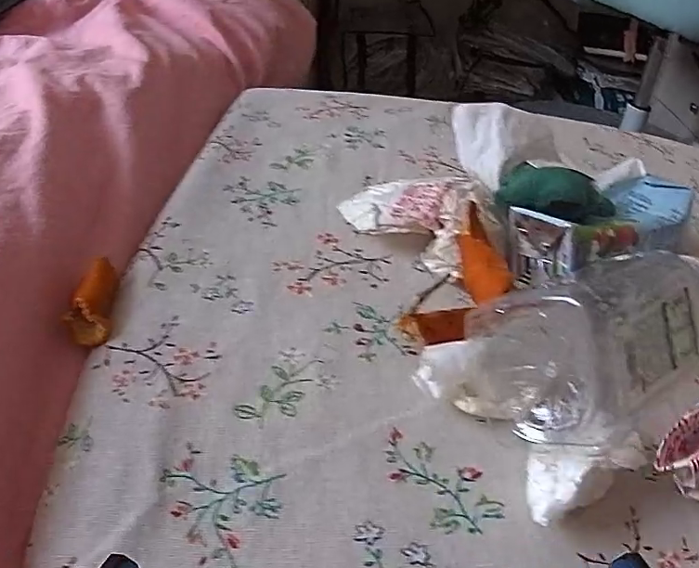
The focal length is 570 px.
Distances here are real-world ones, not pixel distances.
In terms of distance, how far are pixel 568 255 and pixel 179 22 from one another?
18.55 inches

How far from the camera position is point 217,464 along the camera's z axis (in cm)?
20.3

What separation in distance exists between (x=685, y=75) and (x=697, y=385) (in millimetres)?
1240

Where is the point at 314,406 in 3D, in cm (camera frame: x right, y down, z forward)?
(-1.4, 4.9, 22.8)

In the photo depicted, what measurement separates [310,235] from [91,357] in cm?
13.8

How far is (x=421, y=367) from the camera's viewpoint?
0.761 ft

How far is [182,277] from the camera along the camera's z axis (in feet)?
0.94

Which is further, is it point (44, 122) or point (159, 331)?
point (44, 122)

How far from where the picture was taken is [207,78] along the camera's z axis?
0.47 meters

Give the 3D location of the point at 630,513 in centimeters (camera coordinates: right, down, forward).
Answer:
(11.3, 8.7, 19.5)

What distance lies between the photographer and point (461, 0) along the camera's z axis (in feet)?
5.29

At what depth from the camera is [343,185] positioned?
366 mm

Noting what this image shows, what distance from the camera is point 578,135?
0.47 m

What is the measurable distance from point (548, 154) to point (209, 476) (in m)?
0.27

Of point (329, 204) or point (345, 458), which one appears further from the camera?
point (329, 204)

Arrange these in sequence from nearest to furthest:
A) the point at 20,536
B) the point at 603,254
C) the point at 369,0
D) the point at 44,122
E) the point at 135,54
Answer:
the point at 20,536, the point at 603,254, the point at 44,122, the point at 135,54, the point at 369,0

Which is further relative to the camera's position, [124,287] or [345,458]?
[124,287]

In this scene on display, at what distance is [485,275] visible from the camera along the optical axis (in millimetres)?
251

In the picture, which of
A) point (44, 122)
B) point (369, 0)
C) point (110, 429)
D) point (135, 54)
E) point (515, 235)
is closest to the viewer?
point (110, 429)

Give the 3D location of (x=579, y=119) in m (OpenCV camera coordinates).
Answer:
(0.521, -0.403, 1.222)

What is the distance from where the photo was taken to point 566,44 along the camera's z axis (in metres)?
1.60

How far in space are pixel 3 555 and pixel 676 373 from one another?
0.855 feet

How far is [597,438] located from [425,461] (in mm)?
67
